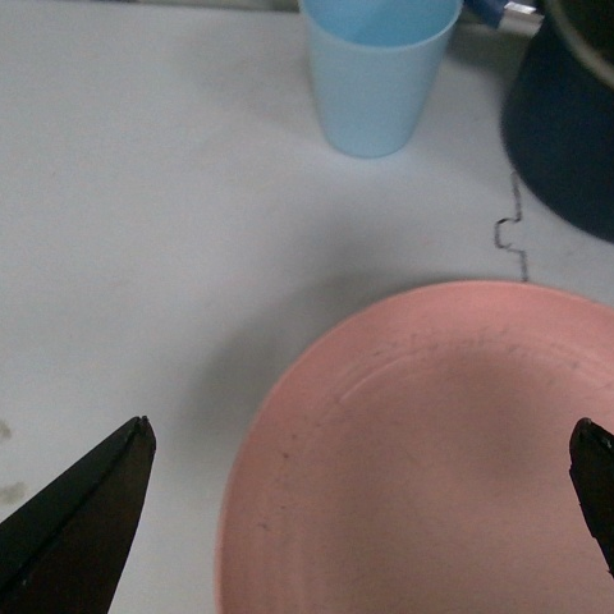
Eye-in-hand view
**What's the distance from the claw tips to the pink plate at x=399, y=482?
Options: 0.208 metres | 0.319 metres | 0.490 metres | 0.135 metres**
0.135 metres

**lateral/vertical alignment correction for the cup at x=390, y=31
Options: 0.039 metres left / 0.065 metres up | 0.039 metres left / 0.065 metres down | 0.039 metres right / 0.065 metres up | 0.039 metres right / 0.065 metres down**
0.039 metres right / 0.065 metres up

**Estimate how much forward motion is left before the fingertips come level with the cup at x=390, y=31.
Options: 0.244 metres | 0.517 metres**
0.244 metres

